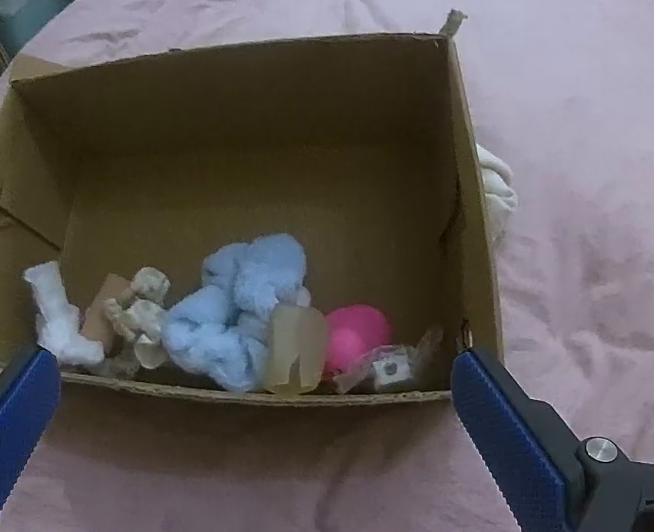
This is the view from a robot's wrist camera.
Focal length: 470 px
Work out how far the pink ball is from the camera's viewpoint. Answer in inches. Number only.
10.0
What is the distance between the camera and the spot at x=48, y=5 in inches? Number only.
21.6
Give a pixel on an open cardboard box, and its distance along the optical axis in inches.
x=233, y=114, 11.7 inches
Based on this photo, what's the distance between the spot at x=194, y=121 and the spot at x=60, y=421 in inches? Number only.
8.6
